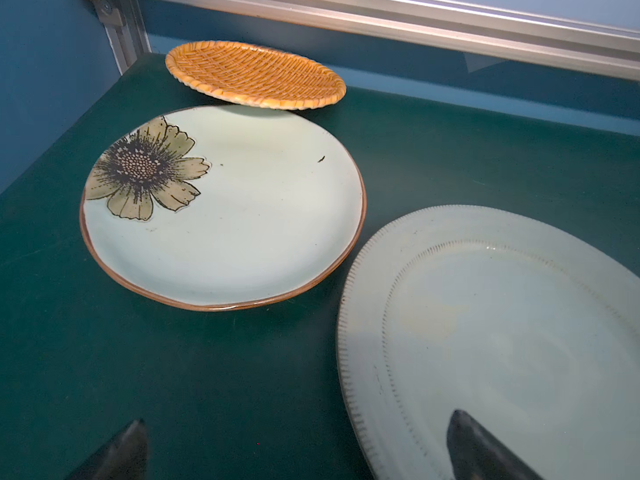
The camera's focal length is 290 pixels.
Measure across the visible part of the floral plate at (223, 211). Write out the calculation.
Physical span ≈ 19.1 cm
Edge pixels: (80, 214), (365, 201)
Span in the image = √((365 − 80)² + (214 − 201)²) = 285 px
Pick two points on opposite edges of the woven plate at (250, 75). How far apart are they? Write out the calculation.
Physical span ≈ 17.3 cm
Edge pixels: (166, 58), (344, 93)
Span in the image = √((344 − 166)² + (93 − 58)²) = 181 px
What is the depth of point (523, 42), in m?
0.277
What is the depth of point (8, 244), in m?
0.201
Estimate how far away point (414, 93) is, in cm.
35.1
